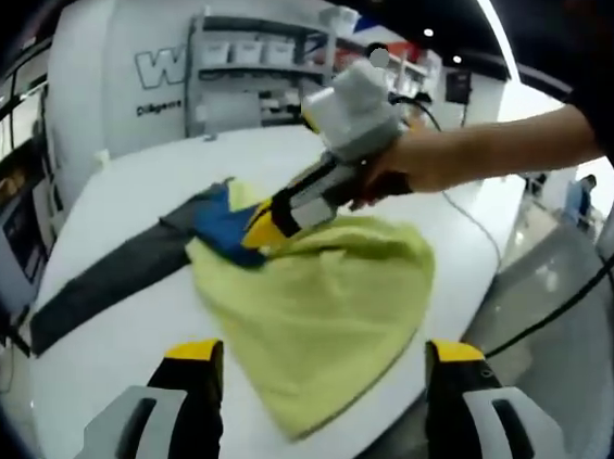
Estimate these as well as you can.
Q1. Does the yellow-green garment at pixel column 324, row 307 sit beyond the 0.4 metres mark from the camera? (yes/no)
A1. no

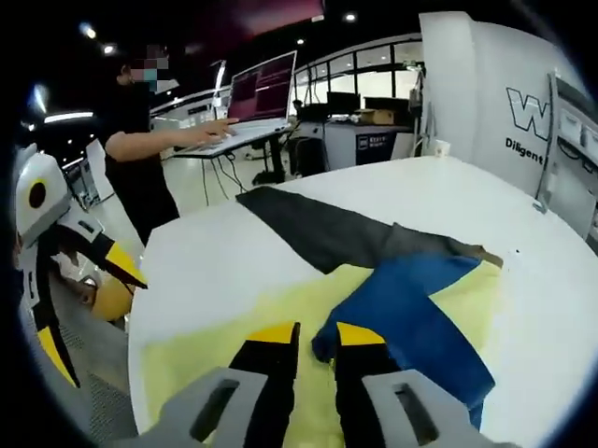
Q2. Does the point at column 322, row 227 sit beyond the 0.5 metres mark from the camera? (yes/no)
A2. no

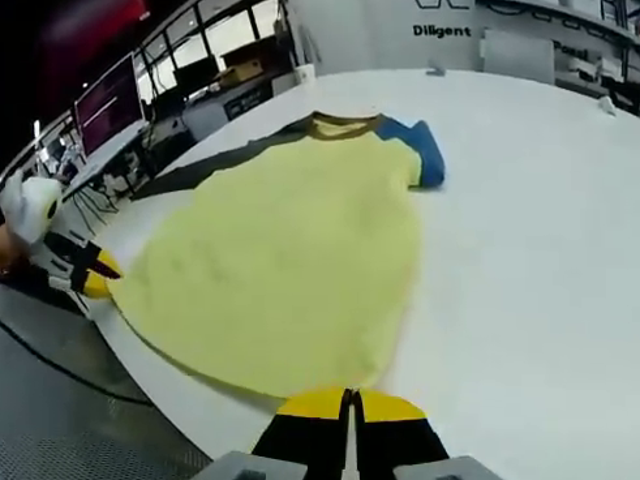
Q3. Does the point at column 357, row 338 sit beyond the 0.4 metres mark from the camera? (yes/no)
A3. no

